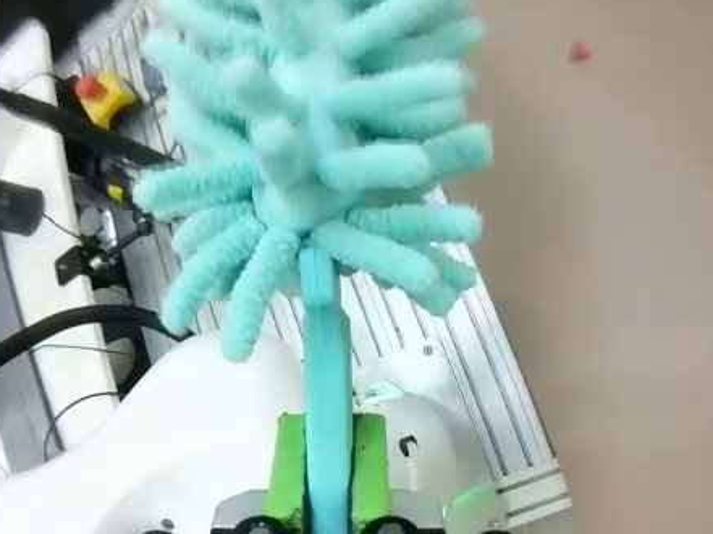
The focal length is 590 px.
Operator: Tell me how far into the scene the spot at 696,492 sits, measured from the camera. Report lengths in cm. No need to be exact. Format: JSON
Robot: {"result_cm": 42}
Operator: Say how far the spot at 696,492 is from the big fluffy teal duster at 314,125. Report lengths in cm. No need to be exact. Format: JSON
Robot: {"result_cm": 48}
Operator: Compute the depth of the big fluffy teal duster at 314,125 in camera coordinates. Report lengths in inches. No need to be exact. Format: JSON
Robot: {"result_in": 4}
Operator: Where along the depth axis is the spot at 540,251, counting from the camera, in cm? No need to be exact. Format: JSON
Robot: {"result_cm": 50}
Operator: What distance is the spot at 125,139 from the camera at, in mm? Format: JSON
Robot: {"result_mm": 599}
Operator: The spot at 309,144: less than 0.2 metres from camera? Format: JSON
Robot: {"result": true}
